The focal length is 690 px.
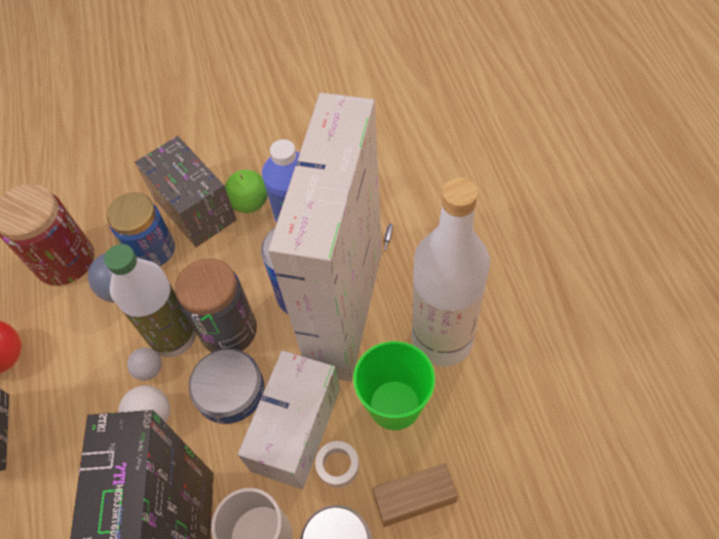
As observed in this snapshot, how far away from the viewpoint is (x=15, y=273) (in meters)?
0.94

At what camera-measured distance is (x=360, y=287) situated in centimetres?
77.7

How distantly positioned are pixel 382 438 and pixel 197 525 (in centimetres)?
22.2

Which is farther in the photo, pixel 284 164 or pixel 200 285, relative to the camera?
pixel 284 164

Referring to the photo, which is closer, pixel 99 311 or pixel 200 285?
pixel 200 285

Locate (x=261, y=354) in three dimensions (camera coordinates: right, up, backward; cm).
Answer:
(-12.1, -10.6, -85.8)

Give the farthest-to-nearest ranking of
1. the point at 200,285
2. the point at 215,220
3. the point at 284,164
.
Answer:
the point at 215,220 > the point at 284,164 > the point at 200,285

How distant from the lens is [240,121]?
1.05m

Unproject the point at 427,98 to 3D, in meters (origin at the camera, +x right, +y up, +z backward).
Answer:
(0.104, 0.261, -1.058)

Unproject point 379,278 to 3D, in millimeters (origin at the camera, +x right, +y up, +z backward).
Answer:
(26, -12, -903)

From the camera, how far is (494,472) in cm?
76.9

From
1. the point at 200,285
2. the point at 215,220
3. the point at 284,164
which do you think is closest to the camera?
the point at 200,285

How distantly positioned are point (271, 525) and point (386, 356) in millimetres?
222

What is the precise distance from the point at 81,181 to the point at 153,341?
12.92 inches

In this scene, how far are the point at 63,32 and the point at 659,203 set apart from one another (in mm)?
988

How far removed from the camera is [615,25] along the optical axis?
111.5 cm

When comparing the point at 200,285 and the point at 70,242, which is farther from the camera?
the point at 70,242

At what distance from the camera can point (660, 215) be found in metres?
0.93

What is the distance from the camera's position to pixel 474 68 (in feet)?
3.56

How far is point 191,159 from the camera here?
36.05 inches

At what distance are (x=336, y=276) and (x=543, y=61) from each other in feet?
2.12

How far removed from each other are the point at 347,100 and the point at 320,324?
0.740 ft

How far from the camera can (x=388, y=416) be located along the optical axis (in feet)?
2.36
